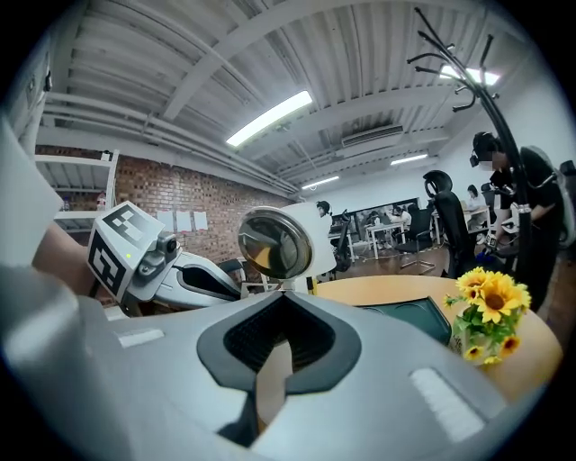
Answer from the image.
[request] depth from camera for the spot at 360,266
Round it.
[reply] 2.7 meters
[request] What is the true 3D distance from the spot at 188,189 to the spot at 229,150? Round it.
[reply] 1.0 meters
[request] What depth would a depth sensor at the camera report for the spot at 288,158? Round it.
[reply] 3.2 meters
